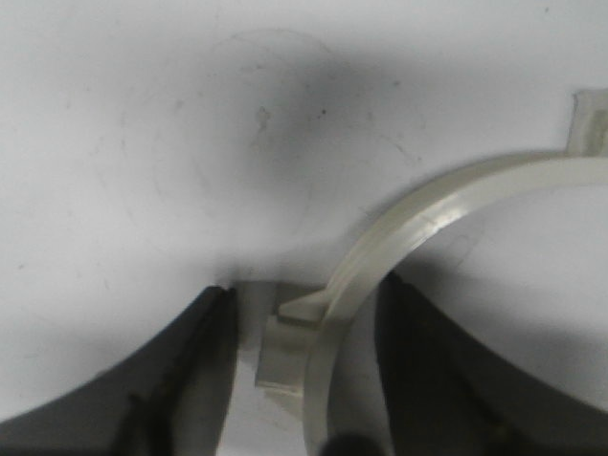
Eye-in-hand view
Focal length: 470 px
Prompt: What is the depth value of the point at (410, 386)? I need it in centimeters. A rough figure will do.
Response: 10 centimeters.

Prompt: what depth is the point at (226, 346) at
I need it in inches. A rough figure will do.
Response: 4 inches.

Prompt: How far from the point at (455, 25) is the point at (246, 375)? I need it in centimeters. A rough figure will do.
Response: 10 centimeters.

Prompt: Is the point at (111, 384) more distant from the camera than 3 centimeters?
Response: Yes.

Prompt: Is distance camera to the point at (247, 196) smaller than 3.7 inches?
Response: No.

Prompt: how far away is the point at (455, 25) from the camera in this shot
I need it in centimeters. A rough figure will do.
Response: 11 centimeters.

